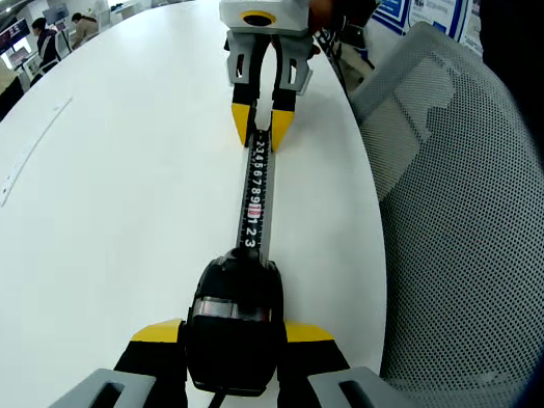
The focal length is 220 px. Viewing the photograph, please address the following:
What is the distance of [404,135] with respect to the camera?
24.6cm

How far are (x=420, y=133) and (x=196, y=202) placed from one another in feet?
0.91

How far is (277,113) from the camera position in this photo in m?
0.21

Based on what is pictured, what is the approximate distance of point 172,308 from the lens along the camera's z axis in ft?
0.51

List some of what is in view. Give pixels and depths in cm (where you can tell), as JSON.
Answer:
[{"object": "white power strip", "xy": [31, 150]}, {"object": "grey mesh chair", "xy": [462, 212]}, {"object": "black tape measure case", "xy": [235, 317], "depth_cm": 8.1}]

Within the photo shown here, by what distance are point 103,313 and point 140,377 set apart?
157mm

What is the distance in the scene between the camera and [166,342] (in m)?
0.07

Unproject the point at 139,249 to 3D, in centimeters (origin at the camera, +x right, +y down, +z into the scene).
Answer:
(-12.4, 4.3, 17.7)

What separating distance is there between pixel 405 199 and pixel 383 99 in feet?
0.54

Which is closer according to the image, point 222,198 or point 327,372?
point 327,372

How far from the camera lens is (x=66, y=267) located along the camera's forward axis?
0.514 feet

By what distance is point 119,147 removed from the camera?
0.24 metres

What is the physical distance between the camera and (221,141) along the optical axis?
0.802 ft

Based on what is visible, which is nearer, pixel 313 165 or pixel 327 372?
pixel 327 372

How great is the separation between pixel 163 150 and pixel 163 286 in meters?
0.16

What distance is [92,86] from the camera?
0.35 meters

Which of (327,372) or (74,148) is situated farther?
(74,148)

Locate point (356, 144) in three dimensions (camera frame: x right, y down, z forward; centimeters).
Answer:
(10.7, -7.4, 25.5)
